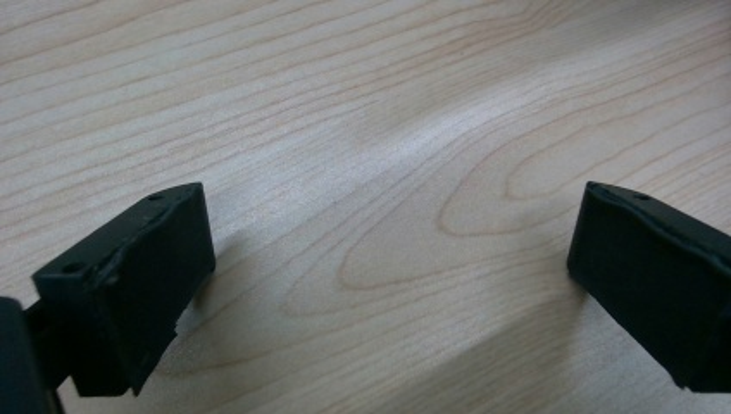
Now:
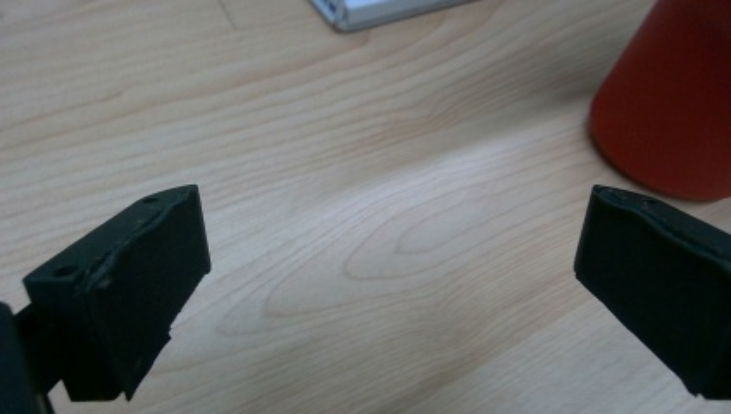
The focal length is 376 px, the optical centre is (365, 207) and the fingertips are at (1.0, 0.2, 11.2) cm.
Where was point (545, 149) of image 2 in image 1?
[688, 51]
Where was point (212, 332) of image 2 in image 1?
[275, 311]
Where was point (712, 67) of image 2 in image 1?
out of view
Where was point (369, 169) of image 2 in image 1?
[454, 87]
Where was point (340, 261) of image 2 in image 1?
[432, 211]
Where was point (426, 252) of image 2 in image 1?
[545, 197]
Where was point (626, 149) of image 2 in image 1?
out of view
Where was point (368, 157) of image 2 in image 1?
[450, 71]
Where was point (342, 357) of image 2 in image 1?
[448, 342]
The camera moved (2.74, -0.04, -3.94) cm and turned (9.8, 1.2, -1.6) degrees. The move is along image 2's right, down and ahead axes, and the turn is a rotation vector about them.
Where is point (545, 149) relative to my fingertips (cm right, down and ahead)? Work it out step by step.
Match in image 1: (688, 51)
Lens distortion: small
Corrected for the turn = (688, 51) rotated by (-9.8, -1.2, 1.6) degrees = (662, 132)
Shift in x = 662 − 545 = 117 px
Pixels from centre = 662 − 365 = 297 px
Depth = (focal length × move right − pixels from centre × move ahead) ÷ shift = (376 × 2.74 − 297 × (-3.94)) ÷ 117 = (1030.24 − (-1170.18)) ÷ 117 = 2200.42 ÷ 117 = 18.8 cm
Right of the camera = (x − centre x) × depth ÷ focal length = (545 − 365) × 18.8 ÷ 376 = 9.0 cm
Down from the camera = (y − centre y) × depth ÷ focal length = (149 − 207) × 18.8 ÷ 376 = -2.9 cm
From the fingertips = (right, down, depth) − fingertips = (9.0, -2.9, 18.8) − (1.0, 0.2, 11.2) = (8.0, -3.1, 7.6) cm
Between the fingers? no
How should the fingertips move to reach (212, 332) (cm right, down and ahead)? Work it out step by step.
Match in image 1: (275, 311)
Lens distortion: small
Corrected for the turn = (275, 311) rotated by (-9.8, -1.2, 1.6) degrees = (256, 382)
Shift in y = 382 − 332 = 50 px
Pixels from centre = 382 − 207 = 175 px
Depth = (focal length × move down − pixels from centre × move ahead) ÷ shift = (376 × (-0.04) − 175 × (-3.94)) ÷ 50 = (-15.04 − (-689.5)) ÷ 50 = 674.46 ÷ 50 = 13.5 cm
Right of the camera = (x − centre x) × depth ÷ focal length = (212 − 365) × 13.5 ÷ 376 = -5.5 cm
Down from the camera = (y − centre y) × depth ÷ focal length = (332 − 207) × 13.5 ÷ 376 = 4.5 cm
From the fingertips = (right, down, depth) − fingertips = (-5.5, 4.5, 13.5) − (1.0, 0.2, 11.2) = (-6.5, 4.3, 2.3) cm
Between the fingers? no
